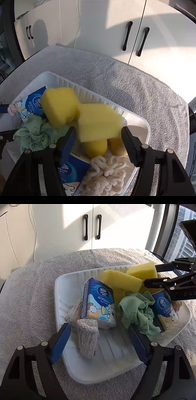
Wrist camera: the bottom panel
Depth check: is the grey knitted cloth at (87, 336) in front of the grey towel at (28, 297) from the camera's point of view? yep
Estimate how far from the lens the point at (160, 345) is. 7 centimetres
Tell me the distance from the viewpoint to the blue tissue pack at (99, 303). 13 centimetres
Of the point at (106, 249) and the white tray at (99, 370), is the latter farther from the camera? nope
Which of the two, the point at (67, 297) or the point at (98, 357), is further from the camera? the point at (67, 297)
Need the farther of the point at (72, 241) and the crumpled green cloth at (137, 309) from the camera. the point at (72, 241)
